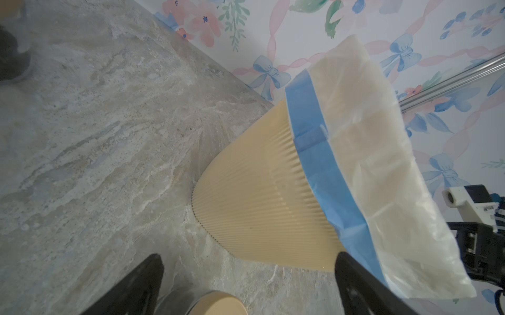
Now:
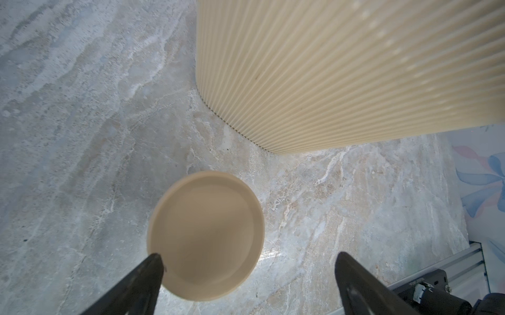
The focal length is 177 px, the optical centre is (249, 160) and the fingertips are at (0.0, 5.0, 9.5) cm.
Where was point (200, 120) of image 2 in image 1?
[190, 230]
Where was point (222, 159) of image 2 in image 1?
[202, 265]
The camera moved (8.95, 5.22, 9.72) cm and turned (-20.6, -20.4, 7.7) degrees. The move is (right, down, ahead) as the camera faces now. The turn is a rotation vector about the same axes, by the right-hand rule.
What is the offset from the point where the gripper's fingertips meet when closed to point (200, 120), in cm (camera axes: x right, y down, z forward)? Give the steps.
Same point in image 1: (190, 230)
Lens distortion: small
Corrected for the turn = (190, 230) rotated by (20.6, 20.4, -7.7) degrees = (262, 164)
Shift in x = 262 − 200 = 62 px
Pixels from centre = 262 − 249 = 13 px
Depth = (focal length × move right − pixels from centre × move ahead) / shift = (177 × 8.95 − 13 × 9.72) / 62 = (1584.15 − 126.36) / 62 = 1457.79 / 62 = 23.5 cm
Right of the camera ≈ -6.5 cm
Down from the camera ≈ -5.0 cm
From the fingertips = (right, down, depth) − fingertips = (-6.5, -5.0, 23.5) − (0.0, 5.0, 9.5) = (-6.5, -10.0, 14.0) cm
Between the fingers? no
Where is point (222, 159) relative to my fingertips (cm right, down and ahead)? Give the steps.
Same point in image 1: (202, 265)
Lens distortion: small
Corrected for the turn = (202, 265) rotated by (20.6, 20.4, -7.7) degrees = (277, 191)
Shift in x = 277 − 222 = 55 px
Pixels from centre = 277 − 249 = 28 px
Depth = (focal length × move right − pixels from centre × move ahead) / shift = (177 × 8.95 − 28 × 9.72) / 55 = (1584.15 − 272.16) / 55 = 1311.99 / 55 = 23.9 cm
Right of the camera = (x − centre x) × depth / focal length = (222 − 249) × 23.9 / 177 = -3.6 cm
Down from the camera = (y − centre y) × depth / focal length = (159 − 160) × 23.9 / 177 = -0.1 cm
From the fingertips = (right, down, depth) − fingertips = (-3.6, -0.1, 23.9) − (0.0, 5.0, 9.5) = (-3.6, -5.1, 14.4) cm
Between the fingers? no
